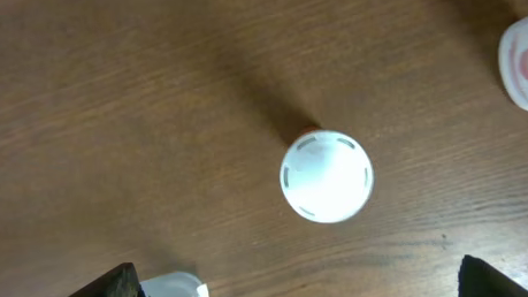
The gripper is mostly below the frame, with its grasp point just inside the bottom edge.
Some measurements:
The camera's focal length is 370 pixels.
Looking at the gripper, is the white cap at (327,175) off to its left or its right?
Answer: right
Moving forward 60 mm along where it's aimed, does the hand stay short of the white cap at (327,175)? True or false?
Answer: false
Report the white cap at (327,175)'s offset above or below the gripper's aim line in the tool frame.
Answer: up: 4 mm
